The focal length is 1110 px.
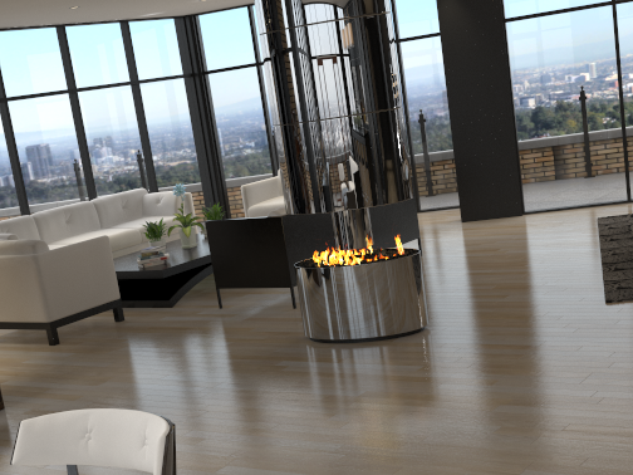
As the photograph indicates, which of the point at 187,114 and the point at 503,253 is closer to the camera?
the point at 503,253

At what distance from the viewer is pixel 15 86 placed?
11.7 meters

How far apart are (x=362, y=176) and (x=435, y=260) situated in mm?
3070

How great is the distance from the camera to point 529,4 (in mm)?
11825

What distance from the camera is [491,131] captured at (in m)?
12.0

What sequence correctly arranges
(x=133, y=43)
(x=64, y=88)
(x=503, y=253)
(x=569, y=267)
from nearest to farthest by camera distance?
(x=569, y=267) → (x=503, y=253) → (x=64, y=88) → (x=133, y=43)

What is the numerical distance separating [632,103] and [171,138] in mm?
5353

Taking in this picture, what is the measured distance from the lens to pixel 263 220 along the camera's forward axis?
889cm

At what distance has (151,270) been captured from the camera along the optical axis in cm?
971

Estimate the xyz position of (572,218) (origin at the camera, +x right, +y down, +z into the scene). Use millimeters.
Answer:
(2586, -185, 11420)

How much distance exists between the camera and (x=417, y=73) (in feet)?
43.9

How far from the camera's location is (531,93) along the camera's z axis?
12.0 meters

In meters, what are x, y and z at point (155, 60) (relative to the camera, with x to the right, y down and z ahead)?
(-1.93, -2.09, 13.45)

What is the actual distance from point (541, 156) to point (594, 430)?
23.9ft

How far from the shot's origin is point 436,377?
20.7 ft

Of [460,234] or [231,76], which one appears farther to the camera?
[231,76]

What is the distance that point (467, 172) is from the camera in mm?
12139

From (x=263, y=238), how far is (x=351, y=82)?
2134 millimetres

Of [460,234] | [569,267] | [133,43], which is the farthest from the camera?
[133,43]

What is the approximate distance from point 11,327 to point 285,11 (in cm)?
370

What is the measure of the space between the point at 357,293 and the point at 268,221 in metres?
1.73

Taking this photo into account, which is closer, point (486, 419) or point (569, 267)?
point (486, 419)

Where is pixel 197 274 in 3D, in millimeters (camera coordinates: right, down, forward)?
(-1073, 337, 9999)
